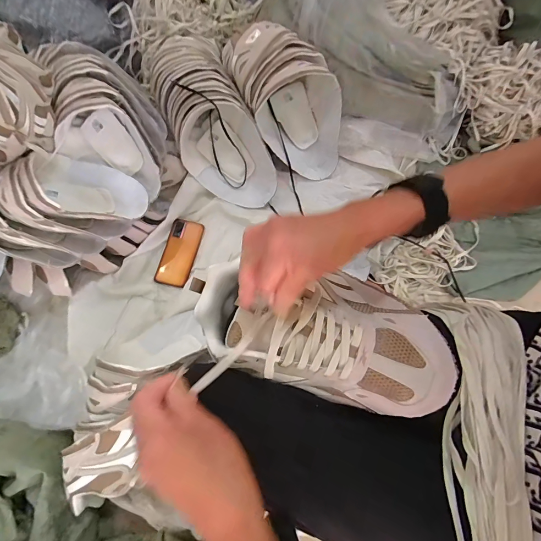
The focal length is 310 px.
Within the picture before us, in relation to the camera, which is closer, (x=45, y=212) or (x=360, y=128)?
(x=45, y=212)

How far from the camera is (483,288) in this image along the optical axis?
2.317 ft

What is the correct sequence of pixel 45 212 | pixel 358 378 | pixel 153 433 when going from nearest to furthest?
pixel 153 433
pixel 358 378
pixel 45 212

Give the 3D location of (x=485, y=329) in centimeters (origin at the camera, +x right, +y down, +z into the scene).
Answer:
(22.3, 6.1, 32.4)

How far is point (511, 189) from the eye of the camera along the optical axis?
25.6 cm

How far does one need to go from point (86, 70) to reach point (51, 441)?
706 mm

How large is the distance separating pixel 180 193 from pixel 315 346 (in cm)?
57.3

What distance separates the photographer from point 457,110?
75.6 centimetres

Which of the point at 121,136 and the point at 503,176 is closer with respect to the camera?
the point at 503,176

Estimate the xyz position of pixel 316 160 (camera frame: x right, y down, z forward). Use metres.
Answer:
(0.119, -0.282, 0.801)

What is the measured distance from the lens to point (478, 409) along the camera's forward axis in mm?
296

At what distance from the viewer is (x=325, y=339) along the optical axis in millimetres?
312

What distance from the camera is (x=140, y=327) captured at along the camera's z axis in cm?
68.6

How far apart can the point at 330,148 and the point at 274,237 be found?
63.7cm

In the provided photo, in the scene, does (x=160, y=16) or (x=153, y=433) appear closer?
(x=153, y=433)

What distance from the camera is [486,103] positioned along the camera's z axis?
0.723 metres

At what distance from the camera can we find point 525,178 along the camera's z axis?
24.8 cm

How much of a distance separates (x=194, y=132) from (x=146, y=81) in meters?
0.234

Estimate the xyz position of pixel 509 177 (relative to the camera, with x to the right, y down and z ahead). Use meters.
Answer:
(0.189, -0.073, 0.247)

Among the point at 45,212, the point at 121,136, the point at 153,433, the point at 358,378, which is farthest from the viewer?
the point at 121,136

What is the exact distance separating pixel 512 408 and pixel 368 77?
0.703 metres

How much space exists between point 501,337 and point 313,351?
7.64 inches

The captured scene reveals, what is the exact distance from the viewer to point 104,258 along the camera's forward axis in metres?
0.674
